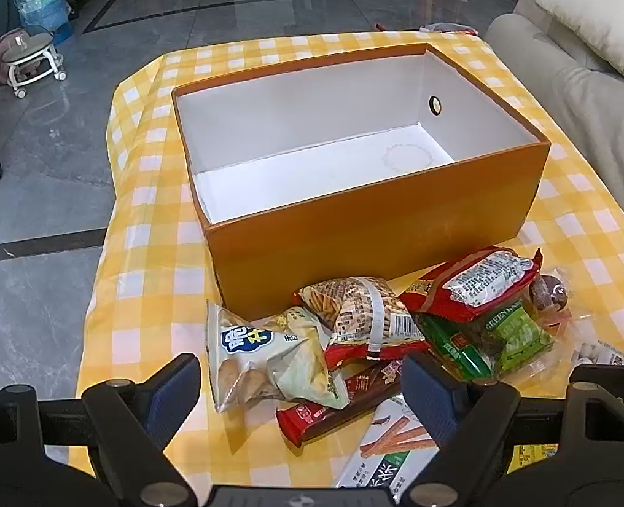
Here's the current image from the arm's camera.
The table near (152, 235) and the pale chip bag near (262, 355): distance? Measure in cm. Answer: Around 21.6 centimeters.
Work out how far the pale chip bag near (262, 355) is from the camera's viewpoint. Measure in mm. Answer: Around 288 millimeters.
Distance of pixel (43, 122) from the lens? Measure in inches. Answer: Around 55.8 inches.
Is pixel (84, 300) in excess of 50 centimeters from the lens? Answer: Yes.
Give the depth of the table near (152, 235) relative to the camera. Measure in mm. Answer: Around 440 millimeters.
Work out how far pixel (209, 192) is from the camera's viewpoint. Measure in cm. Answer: Around 48.4 centimeters.
